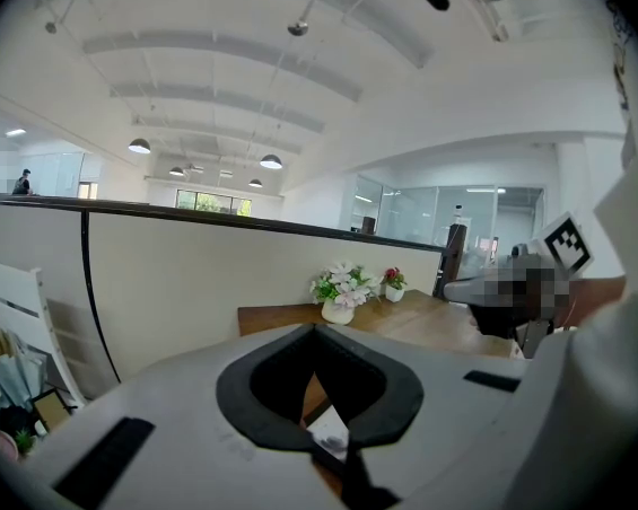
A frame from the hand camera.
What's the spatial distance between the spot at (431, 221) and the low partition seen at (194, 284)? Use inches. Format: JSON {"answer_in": 165.4}
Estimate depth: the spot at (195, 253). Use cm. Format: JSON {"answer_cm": 40.6}
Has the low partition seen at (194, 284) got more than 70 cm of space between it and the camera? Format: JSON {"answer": false}
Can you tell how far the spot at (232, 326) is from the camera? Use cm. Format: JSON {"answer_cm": 49.7}
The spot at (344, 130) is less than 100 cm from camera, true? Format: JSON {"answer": false}
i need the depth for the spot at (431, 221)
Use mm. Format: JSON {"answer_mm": 3380}
